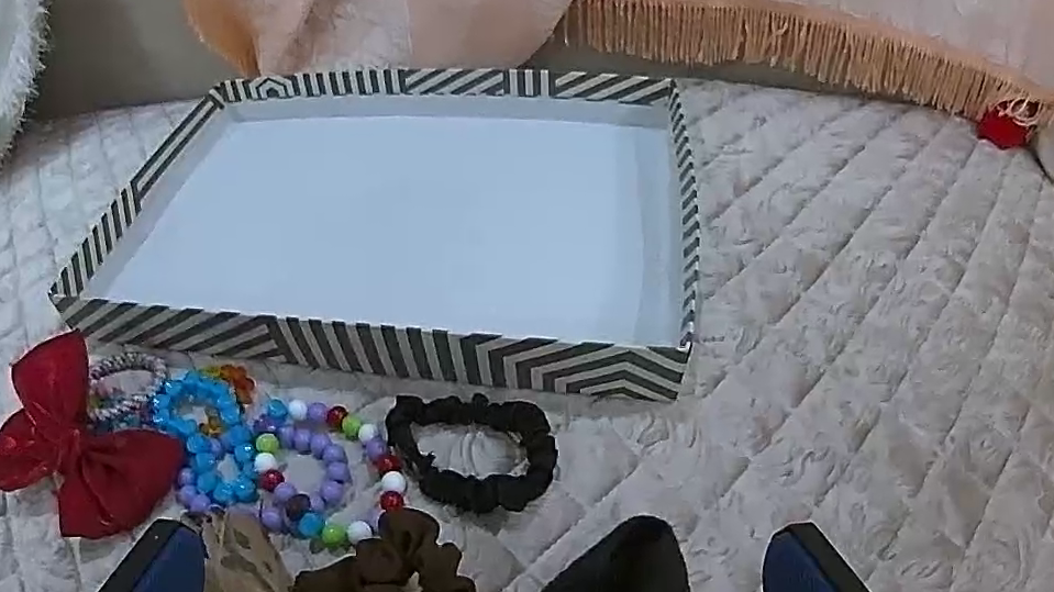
(1) Does the width of the black scrunchie near (524, 423) exceed 6 inches?
Solution: Nope
(2) How far is the quilted seat cushion near (921, 369) from where the picture was taken? Answer in inches.
Solution: 11
